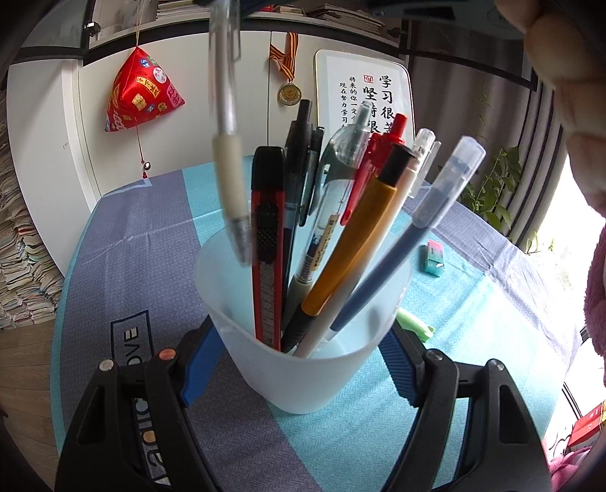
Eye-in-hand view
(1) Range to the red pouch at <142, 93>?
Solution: Depth: 28.7 centimetres.
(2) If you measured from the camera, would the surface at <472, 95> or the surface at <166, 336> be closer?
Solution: Pretty sure it's the surface at <166, 336>.
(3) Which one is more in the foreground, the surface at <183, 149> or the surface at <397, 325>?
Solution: That's the surface at <397, 325>.
